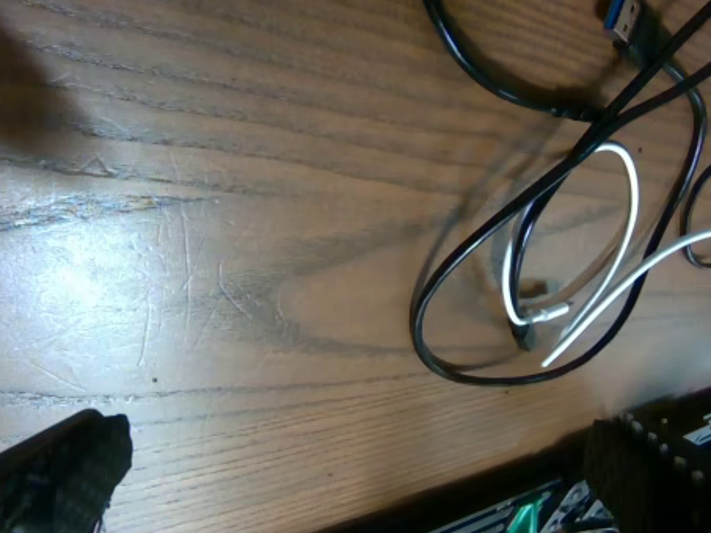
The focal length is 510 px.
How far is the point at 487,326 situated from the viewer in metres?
0.243

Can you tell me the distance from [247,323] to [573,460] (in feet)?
1.086

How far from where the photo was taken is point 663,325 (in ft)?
1.157

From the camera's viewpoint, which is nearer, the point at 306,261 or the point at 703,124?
the point at 306,261

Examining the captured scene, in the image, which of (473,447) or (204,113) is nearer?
(204,113)

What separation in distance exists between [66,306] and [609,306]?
276mm

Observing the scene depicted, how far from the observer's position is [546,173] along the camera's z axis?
195 mm

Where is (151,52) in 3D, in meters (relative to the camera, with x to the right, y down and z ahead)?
(-0.045, -0.048, 0.113)

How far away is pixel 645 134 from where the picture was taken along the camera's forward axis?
218mm

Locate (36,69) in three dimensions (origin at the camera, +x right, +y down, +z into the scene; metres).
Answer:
(-0.066, -0.041, 0.104)

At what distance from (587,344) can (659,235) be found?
7.7cm

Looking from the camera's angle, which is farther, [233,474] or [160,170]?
[233,474]

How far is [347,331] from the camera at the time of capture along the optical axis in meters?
0.197

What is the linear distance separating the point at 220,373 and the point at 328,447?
0.082 metres

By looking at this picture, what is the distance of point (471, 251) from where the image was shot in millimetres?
198

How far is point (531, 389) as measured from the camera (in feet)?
1.001

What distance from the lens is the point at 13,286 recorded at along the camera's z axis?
12.7 centimetres

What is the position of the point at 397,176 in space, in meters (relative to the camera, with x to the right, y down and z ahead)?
(0.014, -0.029, 0.166)

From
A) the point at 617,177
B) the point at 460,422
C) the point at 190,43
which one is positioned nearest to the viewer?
the point at 190,43

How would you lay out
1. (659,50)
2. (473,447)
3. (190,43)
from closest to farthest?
(190,43) → (659,50) → (473,447)

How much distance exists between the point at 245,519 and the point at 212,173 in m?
0.175

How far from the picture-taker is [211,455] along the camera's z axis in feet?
0.655

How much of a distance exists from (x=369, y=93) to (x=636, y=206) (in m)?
0.165
